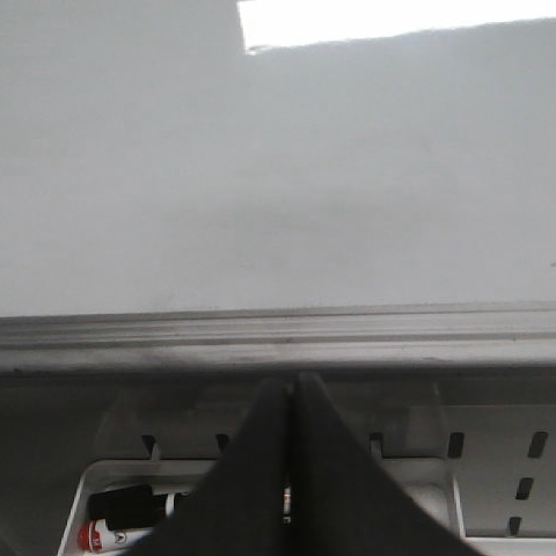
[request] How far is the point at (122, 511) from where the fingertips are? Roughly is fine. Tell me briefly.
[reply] Roughly 224 mm.
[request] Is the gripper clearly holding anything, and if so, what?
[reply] No, nothing can clearly be seen held in the dark gripper.
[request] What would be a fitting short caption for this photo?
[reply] Gripper below a whiteboard
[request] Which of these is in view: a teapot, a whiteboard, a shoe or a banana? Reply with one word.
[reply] Whiteboard
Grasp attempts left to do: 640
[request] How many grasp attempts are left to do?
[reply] 640 grasp attempts
